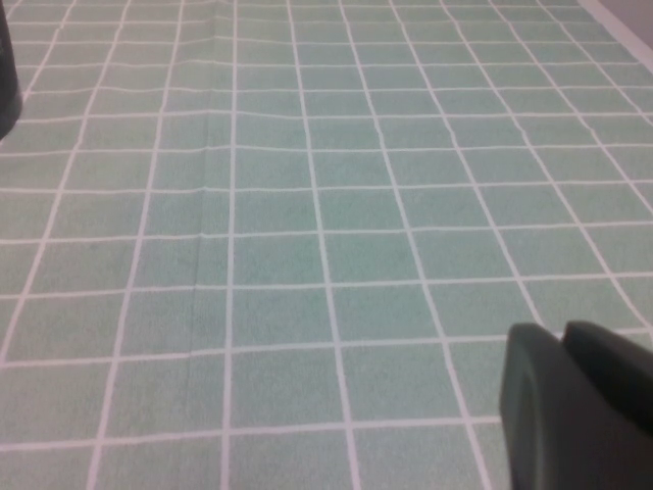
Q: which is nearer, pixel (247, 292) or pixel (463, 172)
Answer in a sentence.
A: I'd say pixel (247, 292).
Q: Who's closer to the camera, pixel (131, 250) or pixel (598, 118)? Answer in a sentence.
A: It's pixel (131, 250).
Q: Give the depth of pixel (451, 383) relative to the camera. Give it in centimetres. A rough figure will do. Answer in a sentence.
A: Pixel (451, 383) sits about 28 centimeters away.
